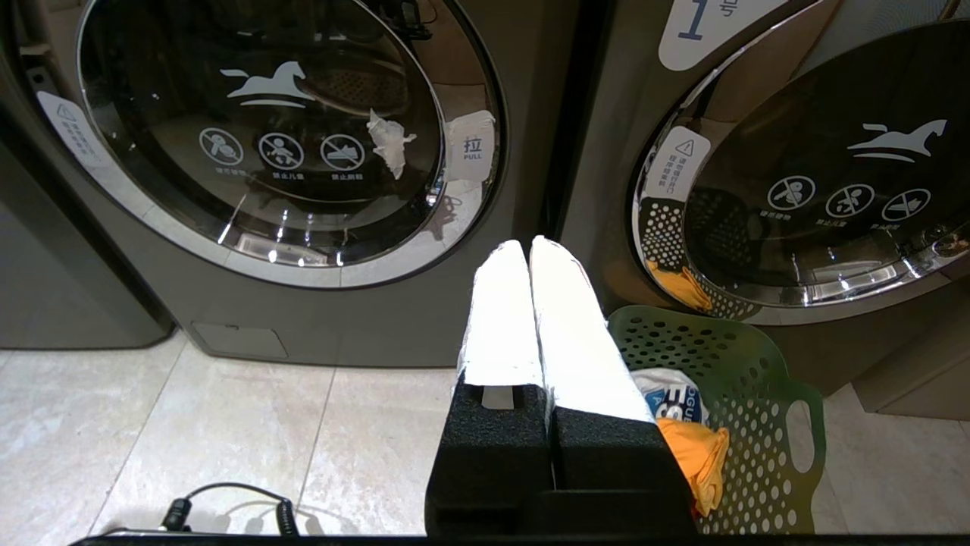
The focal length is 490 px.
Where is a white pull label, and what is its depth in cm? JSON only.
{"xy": [685, 149], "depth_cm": 56.5}
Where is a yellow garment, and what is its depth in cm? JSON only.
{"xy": [699, 444], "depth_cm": 82.1}
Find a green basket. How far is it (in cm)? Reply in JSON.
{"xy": [718, 349], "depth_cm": 84.8}
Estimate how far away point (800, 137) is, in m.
0.56
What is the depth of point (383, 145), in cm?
61.9
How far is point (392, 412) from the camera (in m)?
0.99
